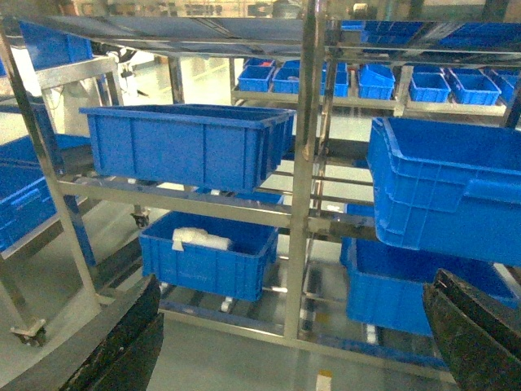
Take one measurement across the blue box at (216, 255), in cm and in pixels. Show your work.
True size: about 40.8 cm
Opposite edges: (140, 243), (266, 264)
Size in pixels = sqrt((266 - 140)^2 + (264 - 243)^2) = 128 px
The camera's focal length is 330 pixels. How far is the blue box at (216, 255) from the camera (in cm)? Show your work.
Depth = focal length * true size / size in pixels = 330 * 40.8 / 128 = 105.2 cm
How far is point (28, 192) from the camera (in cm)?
109.9
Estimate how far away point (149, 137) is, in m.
0.80
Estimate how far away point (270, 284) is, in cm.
137.9
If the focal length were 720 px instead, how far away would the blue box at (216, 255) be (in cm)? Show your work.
Depth = focal length * true size / size in pixels = 720 * 40.8 / 128 = 229.5 cm
